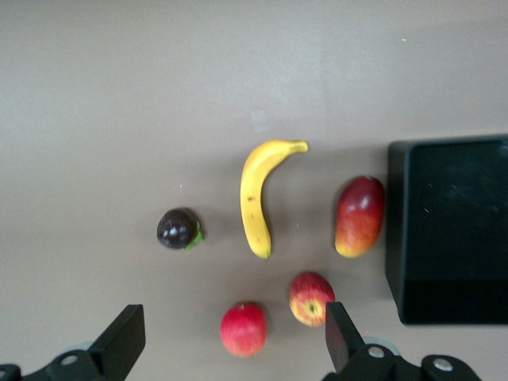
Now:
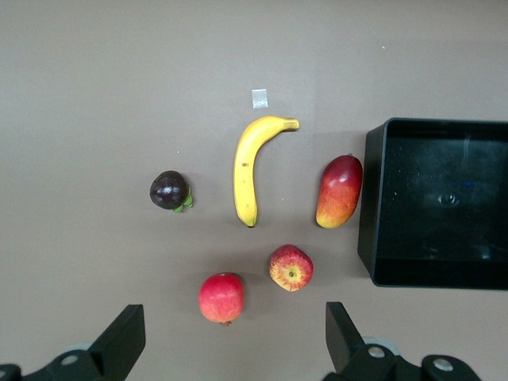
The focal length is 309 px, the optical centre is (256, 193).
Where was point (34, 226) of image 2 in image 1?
[56, 268]
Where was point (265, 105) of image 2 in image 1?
[268, 126]
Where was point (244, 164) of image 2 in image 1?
[249, 198]
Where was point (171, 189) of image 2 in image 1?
[177, 230]
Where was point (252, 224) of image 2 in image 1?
[267, 256]
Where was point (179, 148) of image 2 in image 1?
[182, 181]
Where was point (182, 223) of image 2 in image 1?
[196, 256]
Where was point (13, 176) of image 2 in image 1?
[28, 223]
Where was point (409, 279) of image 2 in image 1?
[445, 313]
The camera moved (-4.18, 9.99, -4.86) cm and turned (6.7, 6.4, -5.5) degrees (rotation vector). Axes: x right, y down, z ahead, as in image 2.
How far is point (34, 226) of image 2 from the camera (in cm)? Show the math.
In image 1: (56, 268)
Lens distortion: small
Corrected for the turn = (56, 268) rotated by (-6.7, -6.4, 5.5) degrees = (-15, 292)
Parallax in y = 292 - 226 = 66 px
Pixels from centre = 292 - 193 = 99 px
Depth = (focal length × move down - pixels from centre × move ahead) / parallax = (309 × 9.99 - 99 × (-4.86)) / 66 = (3086.91 - (-481.14)) / 66 = 3568.05 / 66 = 54.1 cm
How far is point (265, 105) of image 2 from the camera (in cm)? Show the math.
In image 1: (268, 126)
Lens distortion: small
Corrected for the turn = (268, 126) rotated by (-6.7, -6.4, 5.5) degrees = (238, 163)
Parallax in y = 163 - 105 = 58 px
Pixels from centre = 163 - 193 = -30 px
Depth = (focal length × move down - pixels from centre × move ahead) / parallax = (309 × 9.99 - (-30) × (-4.86)) / 58 = (3086.91 - 145.8) / 58 = 2941.11 / 58 = 50.7 cm
